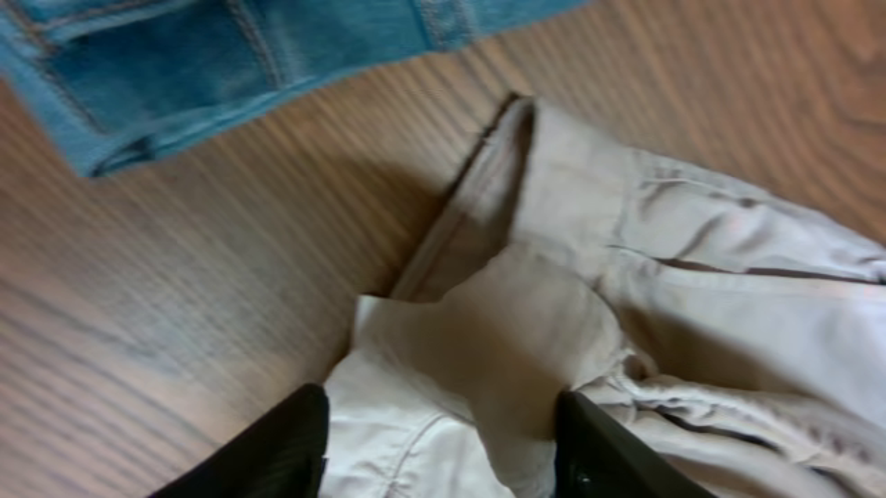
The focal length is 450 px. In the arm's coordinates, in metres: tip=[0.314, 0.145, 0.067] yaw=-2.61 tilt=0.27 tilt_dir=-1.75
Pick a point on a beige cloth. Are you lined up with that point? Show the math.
Beige cloth: pixel (674, 295)
Where the gripper would land: (405, 289)
Error right in the image ≈ 0.102 m
Error up in the image ≈ -0.003 m
Image right, in the arm's axes = (cos(yaw), sin(yaw)) = (cos(-2.61), sin(-2.61)) = (-0.862, -0.507)
Image up, in the arm's axes = (-sin(yaw), cos(yaw)) = (0.507, -0.862)
Move = error right × image right + error up × image up = 0.102 × (-0.862, -0.507) + (-0.003) × (0.507, -0.862) = (-0.089, -0.049) m
Goal = tip + move = (0.314, 0.145) + (-0.089, -0.049) = (0.225, 0.096) m
Distance to move = √((-0.089)² + (-0.049)²) = 0.102 m
Lined up (within 0.02 m)? 0.102 ≥ 0.02, so no
